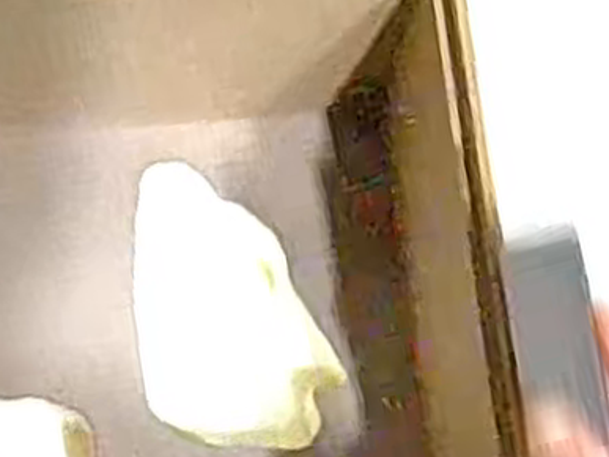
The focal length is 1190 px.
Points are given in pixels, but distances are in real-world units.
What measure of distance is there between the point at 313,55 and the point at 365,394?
163 millimetres

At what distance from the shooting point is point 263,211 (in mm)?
569

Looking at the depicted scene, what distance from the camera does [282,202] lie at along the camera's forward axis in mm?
571

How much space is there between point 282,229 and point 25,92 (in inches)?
5.27

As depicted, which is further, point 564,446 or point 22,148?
point 22,148

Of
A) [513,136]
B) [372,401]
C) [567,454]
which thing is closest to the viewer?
[567,454]

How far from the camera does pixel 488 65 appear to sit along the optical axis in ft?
2.25

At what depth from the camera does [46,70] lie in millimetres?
546

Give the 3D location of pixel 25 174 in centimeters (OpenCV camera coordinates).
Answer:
(-12.8, -2.5, 54.4)

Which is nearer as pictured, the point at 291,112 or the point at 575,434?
the point at 575,434

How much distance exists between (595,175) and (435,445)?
20.8 centimetres

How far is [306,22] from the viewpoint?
0.57m

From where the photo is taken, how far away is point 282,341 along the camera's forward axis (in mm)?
569

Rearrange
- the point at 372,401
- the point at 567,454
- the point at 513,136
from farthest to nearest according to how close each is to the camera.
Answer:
the point at 513,136
the point at 372,401
the point at 567,454

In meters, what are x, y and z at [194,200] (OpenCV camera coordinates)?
(-0.052, -0.013, 0.568)

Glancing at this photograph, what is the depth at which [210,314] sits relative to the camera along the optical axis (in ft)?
1.83

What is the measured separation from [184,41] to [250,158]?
0.06m

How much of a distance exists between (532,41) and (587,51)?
3.1cm

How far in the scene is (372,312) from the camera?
21.54 inches

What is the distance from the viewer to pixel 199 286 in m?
0.56

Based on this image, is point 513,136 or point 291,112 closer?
point 291,112

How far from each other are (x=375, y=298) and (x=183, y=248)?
0.09 m

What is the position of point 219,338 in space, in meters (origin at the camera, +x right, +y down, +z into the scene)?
(-0.040, 0.051, 0.558)
